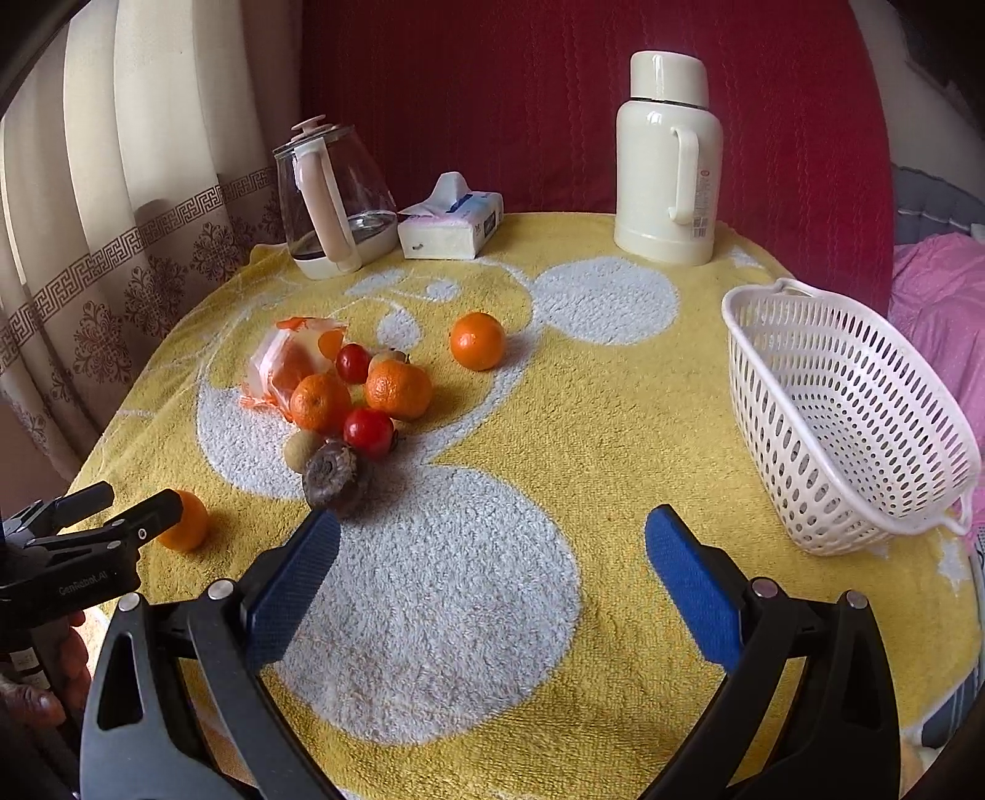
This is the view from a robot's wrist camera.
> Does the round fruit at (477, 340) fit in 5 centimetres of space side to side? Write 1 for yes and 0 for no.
1
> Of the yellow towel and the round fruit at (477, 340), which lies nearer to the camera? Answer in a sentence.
Between the yellow towel and the round fruit at (477, 340), the lens is nearest to the yellow towel.
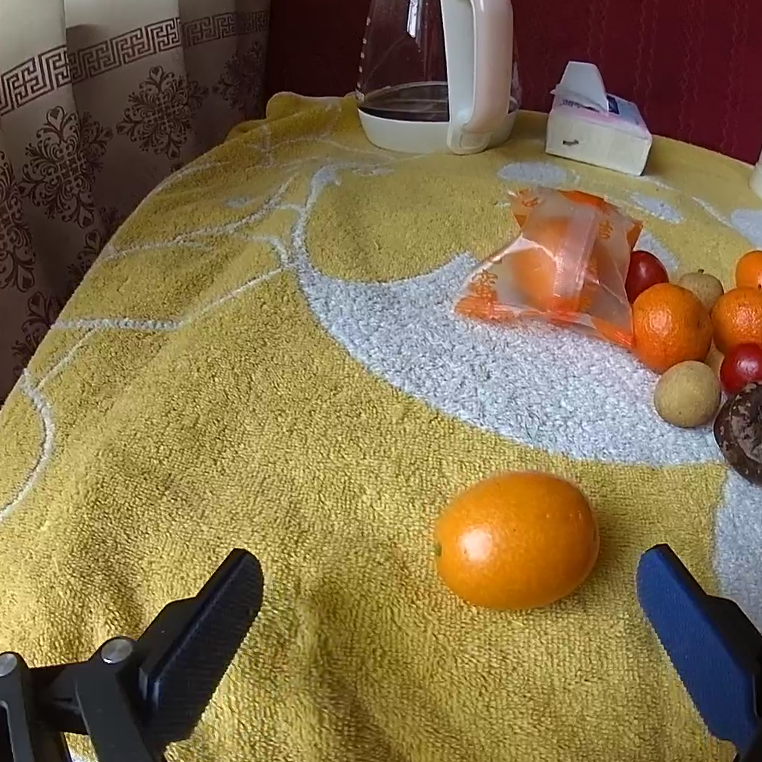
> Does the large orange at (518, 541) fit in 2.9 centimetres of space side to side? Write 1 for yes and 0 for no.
0
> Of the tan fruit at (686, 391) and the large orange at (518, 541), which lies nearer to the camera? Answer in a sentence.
Between the tan fruit at (686, 391) and the large orange at (518, 541), the lens is nearest to the large orange.
